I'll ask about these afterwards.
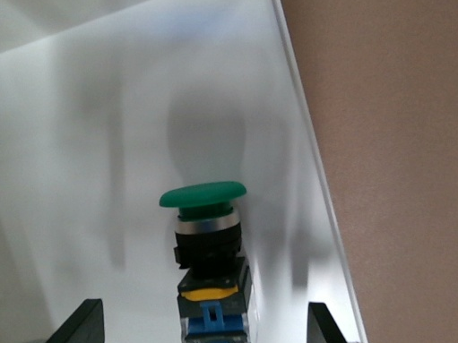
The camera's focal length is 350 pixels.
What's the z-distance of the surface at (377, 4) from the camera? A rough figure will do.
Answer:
0.22 m.
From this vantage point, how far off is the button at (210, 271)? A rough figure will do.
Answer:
0.15 m.
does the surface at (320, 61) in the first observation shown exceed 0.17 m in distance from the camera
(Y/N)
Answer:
Y.
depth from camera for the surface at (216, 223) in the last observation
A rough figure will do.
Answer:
0.15 m.
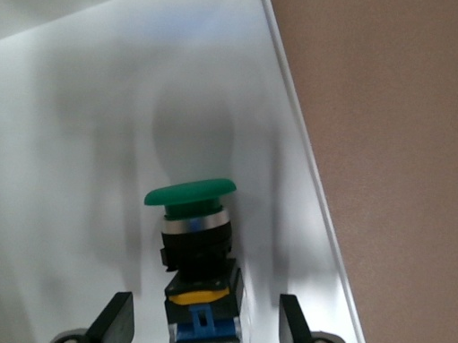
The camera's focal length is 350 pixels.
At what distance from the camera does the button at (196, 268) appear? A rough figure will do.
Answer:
0.14 m.
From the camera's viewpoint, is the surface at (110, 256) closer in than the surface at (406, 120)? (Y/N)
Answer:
Y.
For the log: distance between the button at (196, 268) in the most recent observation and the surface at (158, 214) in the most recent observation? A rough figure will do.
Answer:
0.04 m.
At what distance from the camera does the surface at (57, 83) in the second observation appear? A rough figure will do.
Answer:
0.17 m.
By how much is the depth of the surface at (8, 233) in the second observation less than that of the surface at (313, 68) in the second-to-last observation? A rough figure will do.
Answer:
0.05 m.
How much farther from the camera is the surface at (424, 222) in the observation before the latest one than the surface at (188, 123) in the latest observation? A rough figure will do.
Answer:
0.06 m.
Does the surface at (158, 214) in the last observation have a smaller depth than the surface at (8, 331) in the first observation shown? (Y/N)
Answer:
Y.
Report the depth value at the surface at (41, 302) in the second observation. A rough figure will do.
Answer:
0.18 m.
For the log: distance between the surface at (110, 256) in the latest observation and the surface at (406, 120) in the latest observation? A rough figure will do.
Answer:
0.20 m.
